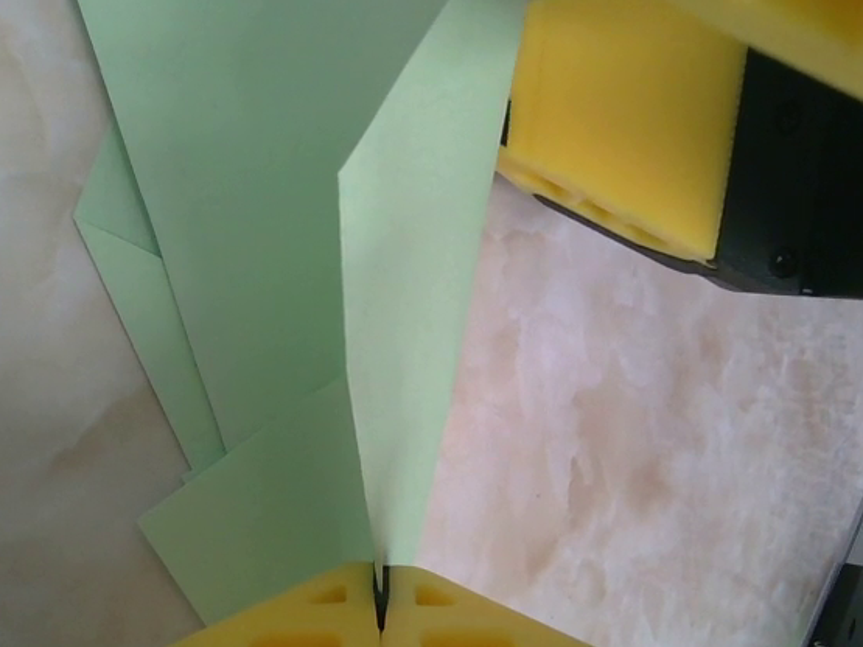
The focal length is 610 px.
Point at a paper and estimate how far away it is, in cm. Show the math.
Position in the image: (112, 223)
Edges: (94, 167), (198, 470)
Apparent size = sqrt((198 - 94)**2 + (470 - 167)**2) = 320 px
Real size ~ 4.8 cm
Distance = focal length * real size / apparent size = 610 * 4.8 / 320 = 9.2 cm
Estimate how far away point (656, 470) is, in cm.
20.1
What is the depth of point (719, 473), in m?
0.236
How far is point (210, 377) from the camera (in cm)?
9.8
